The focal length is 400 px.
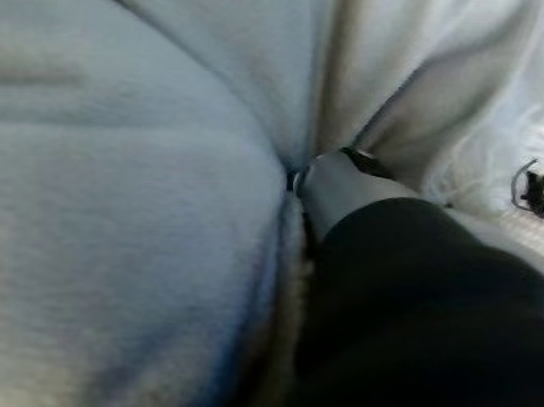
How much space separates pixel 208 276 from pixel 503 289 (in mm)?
38

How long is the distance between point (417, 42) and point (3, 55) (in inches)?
2.80

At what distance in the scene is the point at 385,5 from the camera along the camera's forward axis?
79 millimetres

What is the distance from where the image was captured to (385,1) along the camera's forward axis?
3.09 inches

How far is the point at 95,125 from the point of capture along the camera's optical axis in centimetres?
5.6

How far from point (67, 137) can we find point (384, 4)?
6.1 cm

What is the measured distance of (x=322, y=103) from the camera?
0.278 feet

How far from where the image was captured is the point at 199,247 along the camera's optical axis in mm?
59

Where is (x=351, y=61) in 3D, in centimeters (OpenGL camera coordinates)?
(1.5, 2.7, -8.1)

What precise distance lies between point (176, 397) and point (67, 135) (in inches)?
1.59

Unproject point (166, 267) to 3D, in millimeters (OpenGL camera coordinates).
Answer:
(-15, -9, -56)

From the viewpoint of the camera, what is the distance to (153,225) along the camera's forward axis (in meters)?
0.056

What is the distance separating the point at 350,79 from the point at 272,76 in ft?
0.053

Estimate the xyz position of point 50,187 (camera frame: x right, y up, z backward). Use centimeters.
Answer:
(-3.0, 0.2, -5.1)

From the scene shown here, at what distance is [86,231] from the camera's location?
5.2 centimetres

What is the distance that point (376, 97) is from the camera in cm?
8.5

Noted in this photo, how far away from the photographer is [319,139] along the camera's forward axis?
0.087 meters

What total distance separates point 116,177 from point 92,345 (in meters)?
0.023
